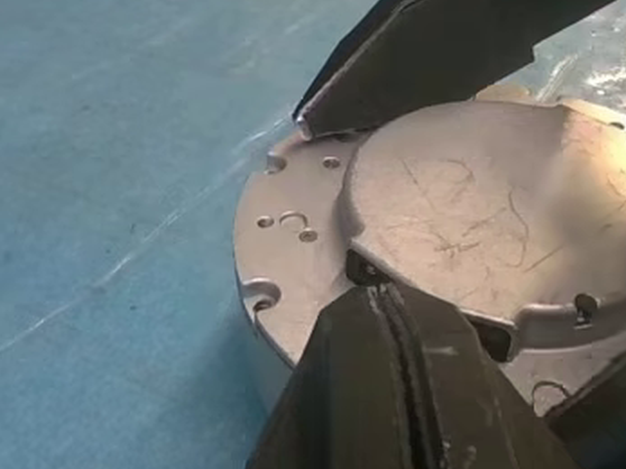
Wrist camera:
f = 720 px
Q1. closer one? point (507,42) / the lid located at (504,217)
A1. Checking point (507,42) against the lid located at (504,217), the one with less depth is the lid located at (504,217).

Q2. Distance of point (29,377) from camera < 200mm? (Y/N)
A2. Y.

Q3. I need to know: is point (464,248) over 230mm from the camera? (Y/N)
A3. N.

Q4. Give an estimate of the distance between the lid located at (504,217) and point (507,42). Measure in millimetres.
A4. A straight line from the lid located at (504,217) to point (507,42) would be 52mm long.

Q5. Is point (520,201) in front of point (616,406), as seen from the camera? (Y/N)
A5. N.

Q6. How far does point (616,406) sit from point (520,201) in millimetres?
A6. The Euclidean distance from point (520,201) to point (616,406) measures 48mm.

